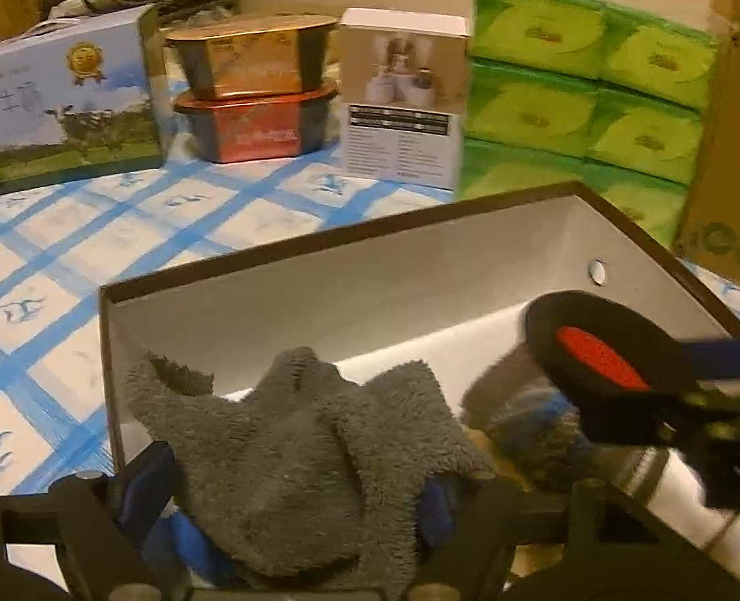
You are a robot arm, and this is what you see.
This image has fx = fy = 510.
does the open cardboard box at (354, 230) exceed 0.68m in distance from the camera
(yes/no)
no
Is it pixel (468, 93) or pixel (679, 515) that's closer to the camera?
pixel (679, 515)
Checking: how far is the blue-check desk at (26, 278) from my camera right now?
0.426m
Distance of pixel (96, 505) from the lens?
0.079m
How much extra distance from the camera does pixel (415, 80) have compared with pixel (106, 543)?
0.433m
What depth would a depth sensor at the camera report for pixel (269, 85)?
0.555m
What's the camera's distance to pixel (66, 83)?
0.497m
